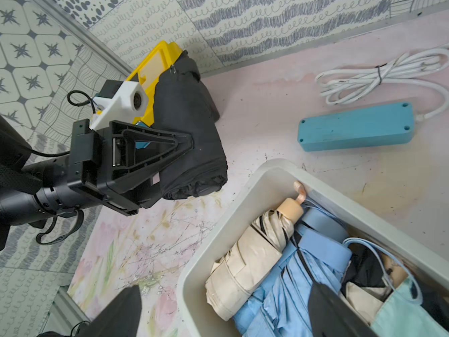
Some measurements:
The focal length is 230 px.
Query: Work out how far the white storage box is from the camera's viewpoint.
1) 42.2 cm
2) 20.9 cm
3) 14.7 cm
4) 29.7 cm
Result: 4
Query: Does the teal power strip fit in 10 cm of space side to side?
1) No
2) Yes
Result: 2
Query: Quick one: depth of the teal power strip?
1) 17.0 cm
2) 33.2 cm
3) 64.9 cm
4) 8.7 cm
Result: 2
